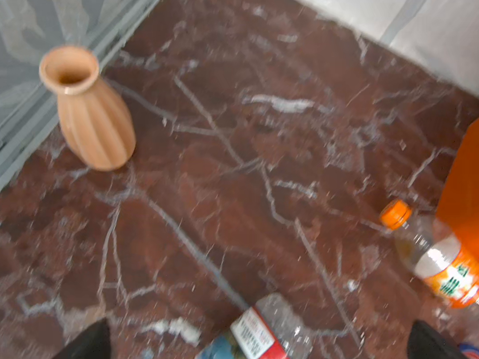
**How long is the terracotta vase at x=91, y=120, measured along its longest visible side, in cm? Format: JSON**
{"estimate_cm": 11.9}

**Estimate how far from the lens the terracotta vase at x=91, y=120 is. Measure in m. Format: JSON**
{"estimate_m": 0.247}

